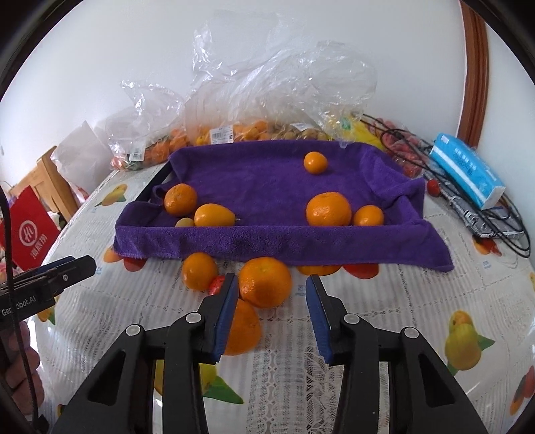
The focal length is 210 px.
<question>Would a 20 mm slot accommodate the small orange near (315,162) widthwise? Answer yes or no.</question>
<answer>No</answer>
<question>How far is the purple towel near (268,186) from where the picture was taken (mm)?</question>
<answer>It's roughly 273 mm from the lens.</answer>
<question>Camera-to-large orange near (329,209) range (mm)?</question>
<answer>Approximately 184 mm.</answer>
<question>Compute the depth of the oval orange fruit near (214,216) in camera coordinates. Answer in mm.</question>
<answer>I'd say 197 mm.</answer>
